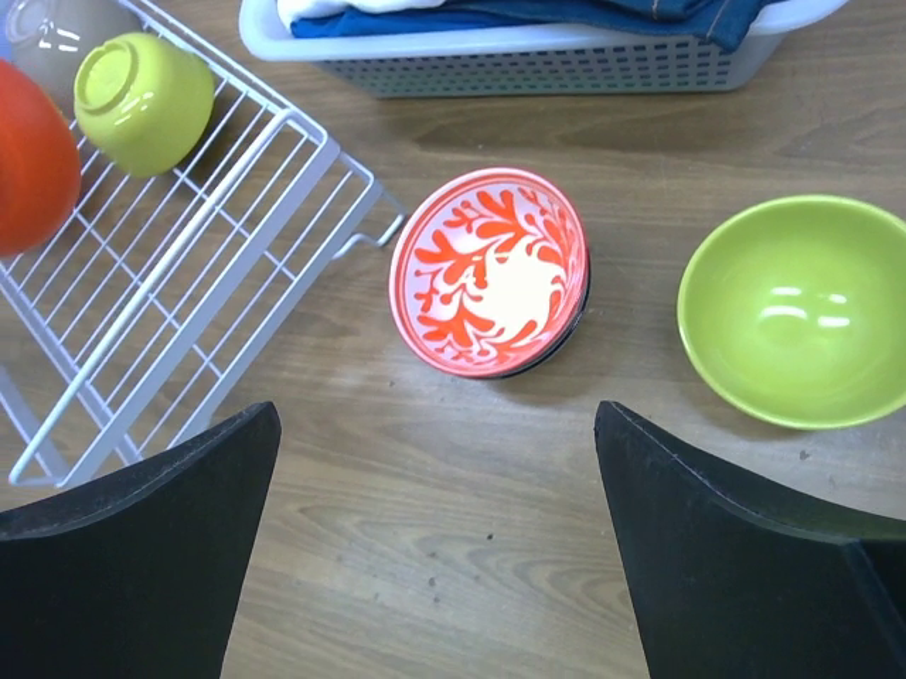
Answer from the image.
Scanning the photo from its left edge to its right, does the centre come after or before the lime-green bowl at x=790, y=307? before
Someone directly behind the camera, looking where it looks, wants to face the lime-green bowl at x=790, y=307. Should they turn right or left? right
